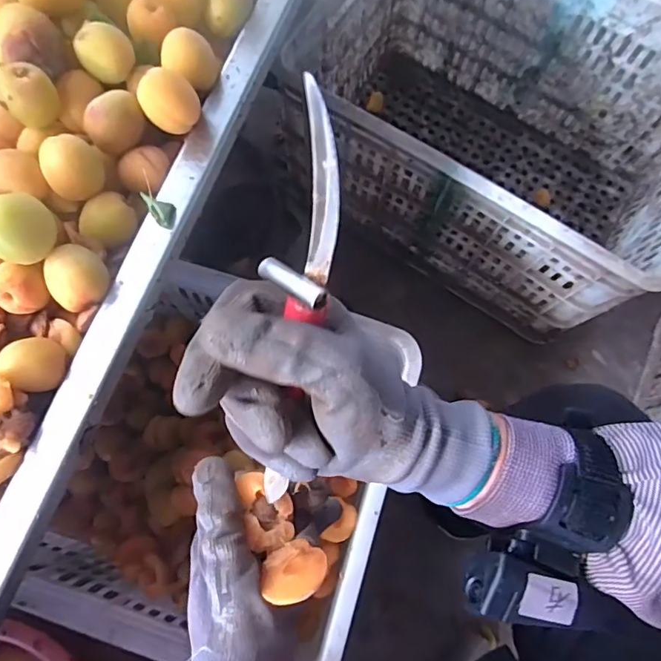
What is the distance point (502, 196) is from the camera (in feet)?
1.838

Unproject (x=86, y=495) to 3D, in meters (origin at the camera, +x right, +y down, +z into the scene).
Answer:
(-0.343, 0.233, 0.673)

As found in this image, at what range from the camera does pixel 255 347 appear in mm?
189

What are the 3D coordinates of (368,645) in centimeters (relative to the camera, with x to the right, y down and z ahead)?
(5.1, 43.8, 67.2)

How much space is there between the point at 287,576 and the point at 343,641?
0.234 m

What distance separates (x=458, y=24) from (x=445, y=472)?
0.809 m

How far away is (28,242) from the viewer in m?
0.296

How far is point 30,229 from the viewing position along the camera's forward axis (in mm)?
298

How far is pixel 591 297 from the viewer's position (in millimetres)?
630

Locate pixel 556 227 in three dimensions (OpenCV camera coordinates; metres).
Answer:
(0.245, -0.111, 0.558)

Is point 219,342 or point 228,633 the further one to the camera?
point 228,633

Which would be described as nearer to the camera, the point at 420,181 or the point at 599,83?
the point at 420,181

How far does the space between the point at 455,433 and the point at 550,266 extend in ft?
1.559

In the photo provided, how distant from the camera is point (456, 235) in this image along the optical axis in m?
0.714

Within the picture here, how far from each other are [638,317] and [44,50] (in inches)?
34.02

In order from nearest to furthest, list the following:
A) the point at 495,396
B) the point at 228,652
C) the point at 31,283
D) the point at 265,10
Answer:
the point at 228,652
the point at 31,283
the point at 265,10
the point at 495,396

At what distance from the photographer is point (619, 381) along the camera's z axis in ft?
2.605

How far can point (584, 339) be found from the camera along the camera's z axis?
31.12 inches

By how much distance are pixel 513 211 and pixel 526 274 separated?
0.136 m

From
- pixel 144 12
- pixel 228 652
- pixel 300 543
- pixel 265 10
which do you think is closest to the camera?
pixel 228 652

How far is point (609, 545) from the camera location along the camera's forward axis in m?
0.235

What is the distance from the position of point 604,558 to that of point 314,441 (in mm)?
158

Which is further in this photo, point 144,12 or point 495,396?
point 495,396
